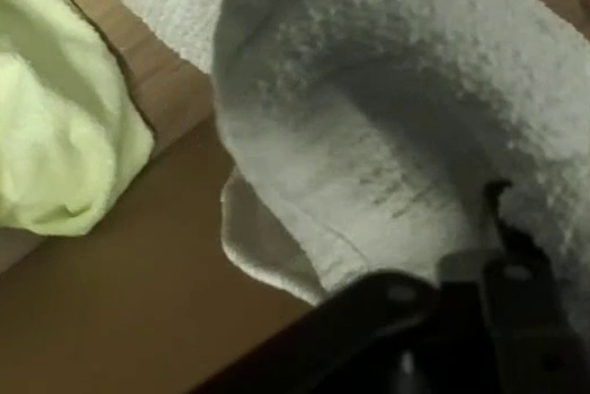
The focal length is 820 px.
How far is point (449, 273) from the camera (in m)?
0.16
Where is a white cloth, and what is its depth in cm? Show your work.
Location: (409, 85)
Endpoints: (221, 136), (540, 3)
Size in pixels = √((540 - 221)² + (136 - 3)²) = 346 px
Real size ≈ 6.6 cm
Depth = focal length × real size / size in pixels = 820 × 6.6 / 346 = 15.6 cm
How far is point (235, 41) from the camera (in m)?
0.16
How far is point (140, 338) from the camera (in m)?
0.41
